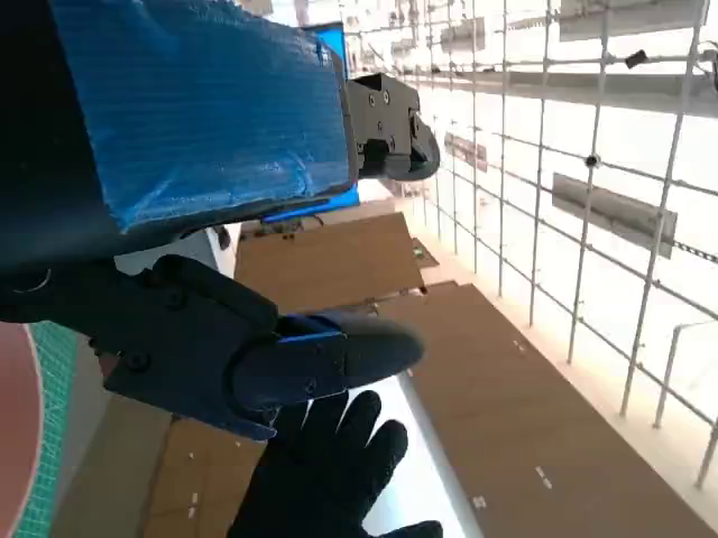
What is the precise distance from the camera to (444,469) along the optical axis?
2134mm

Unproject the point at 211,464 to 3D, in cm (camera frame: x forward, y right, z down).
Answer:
(255.9, -85.5, 113.1)

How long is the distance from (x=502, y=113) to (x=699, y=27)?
5.597ft

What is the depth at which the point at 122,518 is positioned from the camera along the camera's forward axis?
2.015m

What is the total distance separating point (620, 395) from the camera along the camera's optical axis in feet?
8.885

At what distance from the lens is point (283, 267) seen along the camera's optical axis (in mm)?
4244

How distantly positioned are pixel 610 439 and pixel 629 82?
1852mm

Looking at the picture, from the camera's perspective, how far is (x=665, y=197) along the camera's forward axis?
7.491 feet

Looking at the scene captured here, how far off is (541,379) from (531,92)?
6.493ft

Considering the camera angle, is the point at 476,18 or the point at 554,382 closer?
the point at 554,382

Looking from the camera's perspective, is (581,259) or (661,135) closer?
(661,135)

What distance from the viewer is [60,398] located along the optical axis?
466 millimetres

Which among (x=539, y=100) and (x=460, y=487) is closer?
(x=460, y=487)

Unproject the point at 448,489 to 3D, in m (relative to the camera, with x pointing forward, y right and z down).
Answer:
(2.040, 0.423, 1.016)

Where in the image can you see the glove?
(331, 476)

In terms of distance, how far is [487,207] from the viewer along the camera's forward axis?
4080 mm

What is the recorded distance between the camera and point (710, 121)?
200.6cm

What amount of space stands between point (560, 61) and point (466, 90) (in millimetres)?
1263
